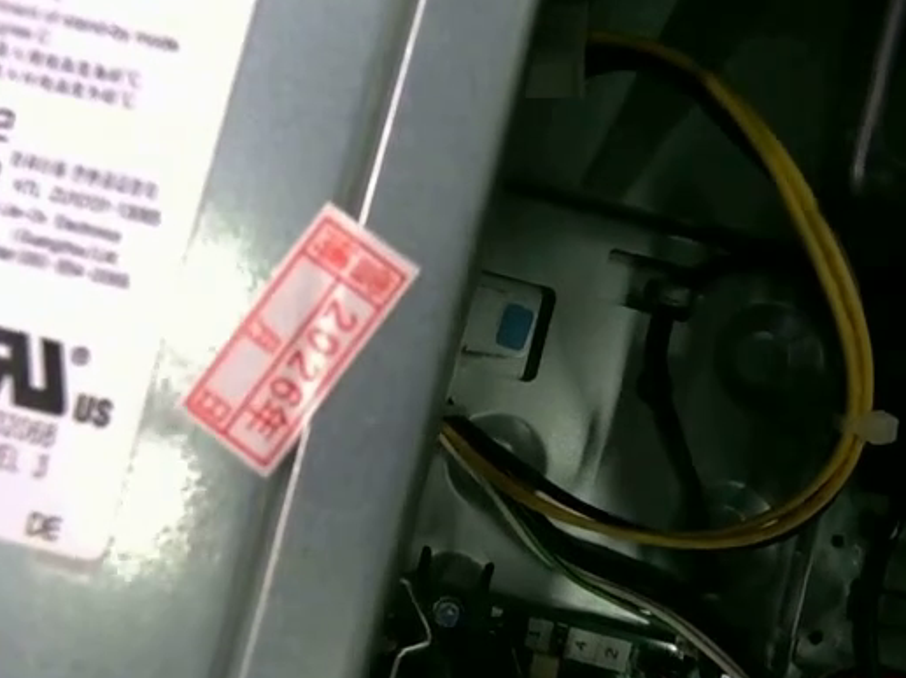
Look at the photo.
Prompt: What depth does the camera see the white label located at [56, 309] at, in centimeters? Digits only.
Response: 4.1

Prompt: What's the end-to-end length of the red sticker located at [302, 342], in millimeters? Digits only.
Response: 15

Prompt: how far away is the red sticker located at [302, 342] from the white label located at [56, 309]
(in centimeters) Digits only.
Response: 1.5

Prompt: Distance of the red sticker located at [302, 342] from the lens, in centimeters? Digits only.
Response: 4.0

